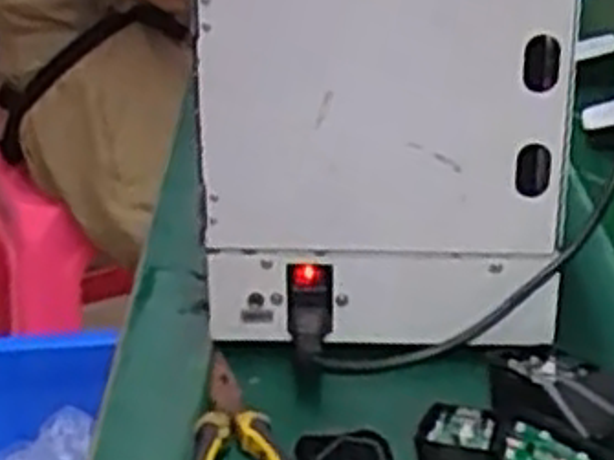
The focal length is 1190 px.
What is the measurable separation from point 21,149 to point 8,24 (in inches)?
7.89

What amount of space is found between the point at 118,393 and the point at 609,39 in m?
0.690

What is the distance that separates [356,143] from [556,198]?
0.405ft

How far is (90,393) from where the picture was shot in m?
1.002

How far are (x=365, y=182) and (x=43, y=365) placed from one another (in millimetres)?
427

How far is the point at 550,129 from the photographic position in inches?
26.33

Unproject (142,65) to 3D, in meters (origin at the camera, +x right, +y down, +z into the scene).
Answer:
(-0.206, -0.206, 1.482)

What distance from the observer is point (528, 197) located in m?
0.691

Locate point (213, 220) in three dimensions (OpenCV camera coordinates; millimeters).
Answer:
(-56, -6, 712)

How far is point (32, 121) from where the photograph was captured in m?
1.539

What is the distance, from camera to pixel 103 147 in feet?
4.816

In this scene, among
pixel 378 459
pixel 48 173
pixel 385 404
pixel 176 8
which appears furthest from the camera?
pixel 48 173

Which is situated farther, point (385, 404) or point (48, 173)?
point (48, 173)

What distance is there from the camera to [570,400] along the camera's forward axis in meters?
0.651

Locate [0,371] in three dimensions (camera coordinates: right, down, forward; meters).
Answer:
(-0.254, 0.117, 1.000)

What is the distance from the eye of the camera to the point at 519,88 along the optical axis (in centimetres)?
66.0

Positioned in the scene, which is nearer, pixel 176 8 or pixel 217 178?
pixel 217 178

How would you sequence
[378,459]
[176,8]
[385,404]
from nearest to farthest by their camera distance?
[378,459], [385,404], [176,8]

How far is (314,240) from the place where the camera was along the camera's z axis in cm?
70.7

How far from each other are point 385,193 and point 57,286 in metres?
1.008

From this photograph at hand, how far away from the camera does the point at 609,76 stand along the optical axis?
3.926ft

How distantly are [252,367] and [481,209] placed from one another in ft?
0.556

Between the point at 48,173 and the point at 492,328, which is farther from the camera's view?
the point at 48,173
